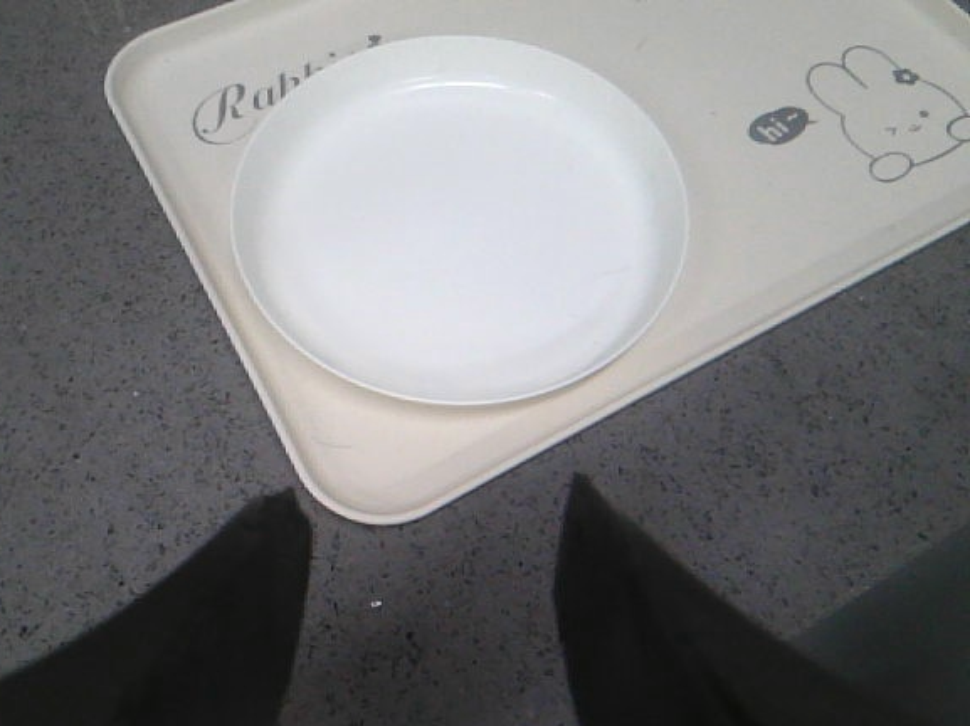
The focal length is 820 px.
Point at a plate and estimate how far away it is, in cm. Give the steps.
Location: (459, 205)
Endpoints: (232, 220), (686, 220)
Size in the image = 686 - 232 = 454 px
True size ≈ 18.4 cm
Depth = focal length * true size / size in the image = 820 * 18.4 / 454 = 33.2 cm
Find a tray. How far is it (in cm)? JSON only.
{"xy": [789, 108], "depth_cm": 38.4}
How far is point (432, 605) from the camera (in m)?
0.281
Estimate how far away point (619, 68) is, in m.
0.396
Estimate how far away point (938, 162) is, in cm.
37.0
